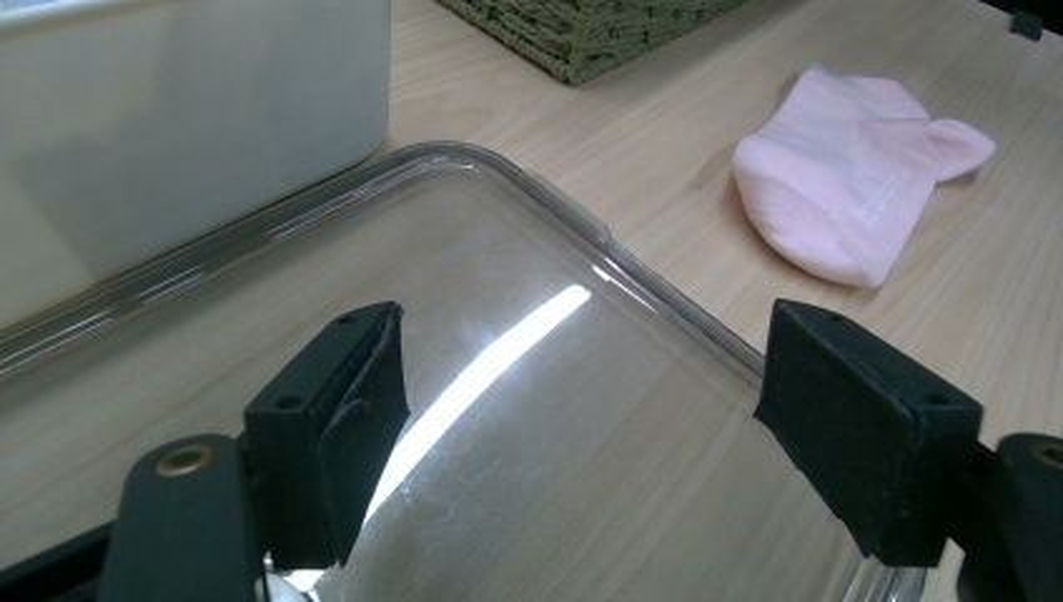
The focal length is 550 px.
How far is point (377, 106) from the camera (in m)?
0.188
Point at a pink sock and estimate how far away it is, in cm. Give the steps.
Pixel: (843, 164)
Edge pixels: (780, 108), (914, 221)
Apparent span = √((914 − 780)² + (221 − 108)²) = 175 px
Actual span ≈ 8.3 cm
Depth = focal length × actual span / apparent span = 550 × 8.3 / 175 = 26.1 cm
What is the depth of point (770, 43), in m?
0.321
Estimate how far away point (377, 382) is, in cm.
8.6
